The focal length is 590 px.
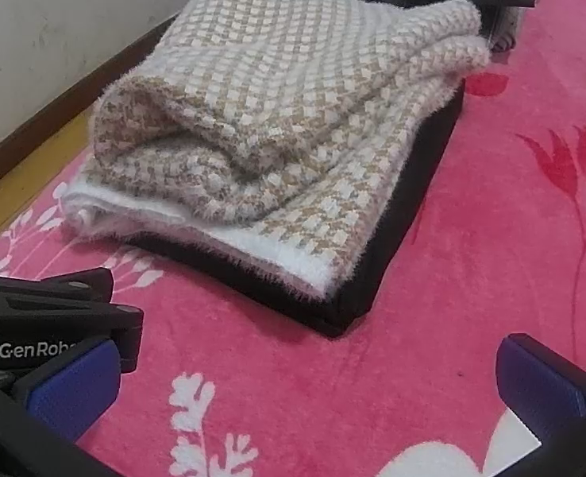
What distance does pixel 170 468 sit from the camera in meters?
0.296

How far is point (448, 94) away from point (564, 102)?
6.32 inches

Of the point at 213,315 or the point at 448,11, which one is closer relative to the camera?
the point at 213,315

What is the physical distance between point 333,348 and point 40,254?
219 mm

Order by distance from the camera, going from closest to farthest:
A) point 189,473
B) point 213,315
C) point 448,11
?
point 189,473 → point 213,315 → point 448,11

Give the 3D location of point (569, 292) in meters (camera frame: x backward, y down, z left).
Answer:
(-0.364, 0.039, -0.184)

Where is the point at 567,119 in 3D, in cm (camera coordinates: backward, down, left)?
(-49.3, -10.6, -25.1)

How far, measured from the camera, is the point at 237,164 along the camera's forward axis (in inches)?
13.33

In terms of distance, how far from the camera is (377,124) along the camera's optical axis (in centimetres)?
36.9

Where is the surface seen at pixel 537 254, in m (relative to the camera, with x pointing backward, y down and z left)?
(-0.387, 0.012, -0.169)

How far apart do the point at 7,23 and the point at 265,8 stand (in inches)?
32.25

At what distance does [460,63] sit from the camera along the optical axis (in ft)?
1.395

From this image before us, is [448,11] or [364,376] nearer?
[364,376]

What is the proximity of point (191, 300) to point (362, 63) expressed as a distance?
0.598 feet

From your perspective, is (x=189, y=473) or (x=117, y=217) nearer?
(x=189, y=473)

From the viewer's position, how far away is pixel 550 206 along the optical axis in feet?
1.372

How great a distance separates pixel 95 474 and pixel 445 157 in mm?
421

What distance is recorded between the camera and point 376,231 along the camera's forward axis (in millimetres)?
377

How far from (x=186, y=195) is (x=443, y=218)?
0.183m

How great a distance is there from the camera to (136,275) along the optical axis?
381 mm

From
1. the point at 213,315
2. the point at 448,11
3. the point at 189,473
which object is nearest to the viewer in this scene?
the point at 189,473

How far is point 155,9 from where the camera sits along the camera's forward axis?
1389 millimetres

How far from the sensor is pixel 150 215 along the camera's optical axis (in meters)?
0.363
